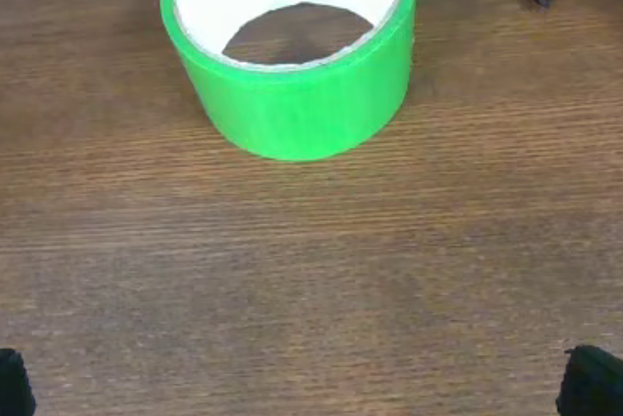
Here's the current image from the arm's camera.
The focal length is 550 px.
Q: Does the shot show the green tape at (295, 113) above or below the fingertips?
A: above
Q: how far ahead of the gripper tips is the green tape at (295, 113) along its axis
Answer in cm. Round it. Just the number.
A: 10
